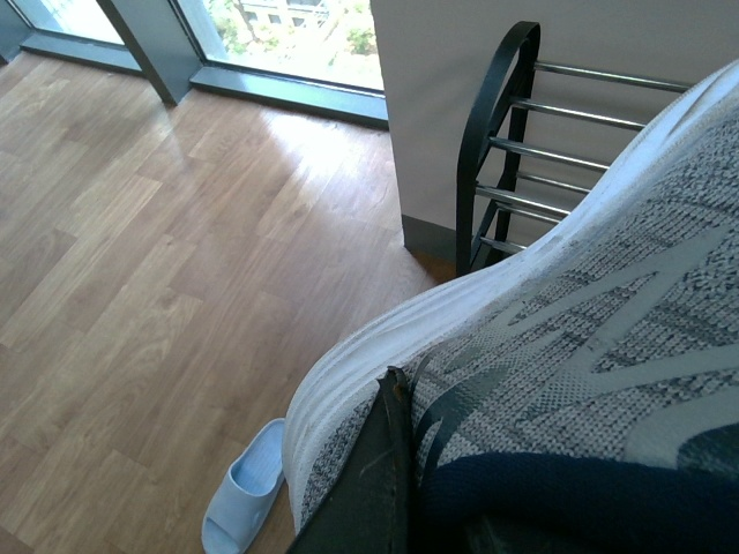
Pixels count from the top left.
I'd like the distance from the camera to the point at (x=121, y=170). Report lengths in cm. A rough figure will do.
Estimated at 123 cm.
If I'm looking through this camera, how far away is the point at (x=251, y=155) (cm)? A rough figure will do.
118 cm from the camera.
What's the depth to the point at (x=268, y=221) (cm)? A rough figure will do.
The depth is 105 cm.
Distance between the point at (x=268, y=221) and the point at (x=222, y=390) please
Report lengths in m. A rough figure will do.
Straight line: 0.40 m.
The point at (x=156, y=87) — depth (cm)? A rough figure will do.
I'd estimate 129 cm.
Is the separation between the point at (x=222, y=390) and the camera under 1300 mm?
yes
